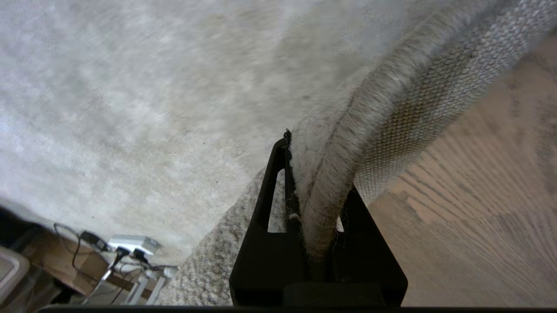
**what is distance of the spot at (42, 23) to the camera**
10.3 inches

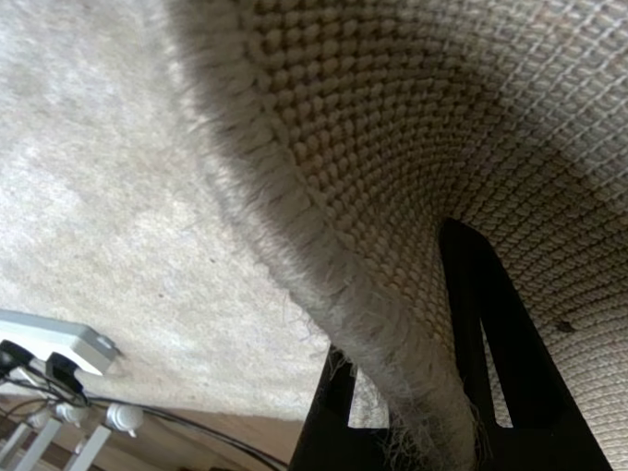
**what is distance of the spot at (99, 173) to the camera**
14.2 inches

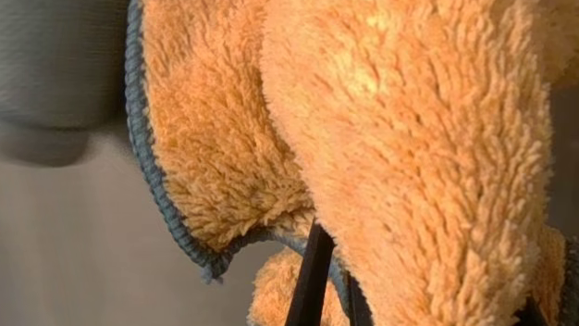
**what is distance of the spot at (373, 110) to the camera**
2.9 inches

